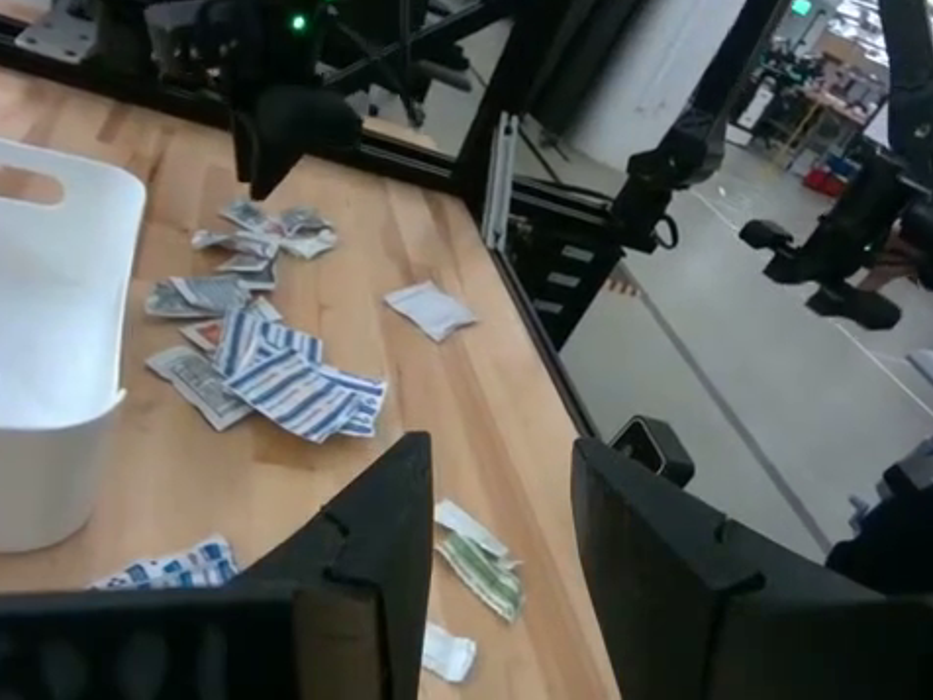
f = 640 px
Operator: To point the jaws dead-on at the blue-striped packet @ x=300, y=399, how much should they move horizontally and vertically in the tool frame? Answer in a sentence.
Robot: You'd move 9.7 cm left and 9.3 cm down.
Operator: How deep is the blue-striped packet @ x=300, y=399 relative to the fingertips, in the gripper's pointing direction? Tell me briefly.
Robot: Still 23.5 cm.
